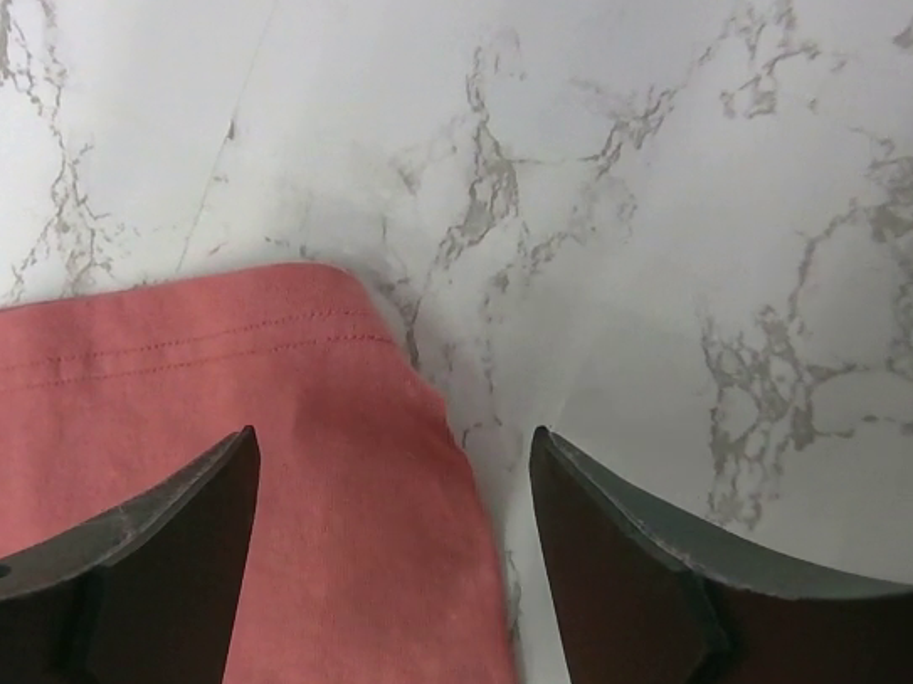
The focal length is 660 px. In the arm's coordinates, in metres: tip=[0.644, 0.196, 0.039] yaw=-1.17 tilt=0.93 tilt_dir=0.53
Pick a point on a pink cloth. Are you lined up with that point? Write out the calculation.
Pink cloth: at (17, 420)
Spot straight below the gripper: (402, 445)
Error right in the picture ≈ -0.113 m
Error up in the picture ≈ 0.005 m
Picture right, in the arm's axes = (cos(yaw), sin(yaw)) = (cos(-1.17), sin(-1.17)) = (0.390, -0.921)
Picture up, in the arm's axes = (-sin(yaw), cos(yaw)) = (0.921, 0.390)
Move = error right × picture right + error up × picture up = -0.113 × (0.390, -0.921) + 0.005 × (0.921, 0.390) = (-0.039, 0.106) m
New position = tip + move = (0.644, 0.196) + (-0.039, 0.106) = (0.605, 0.302) m
Length of the move = √((-0.039)² + 0.106²) = 0.113 m
Lined up (within 0.02 m)? 0.113 ≥ 0.02, so no
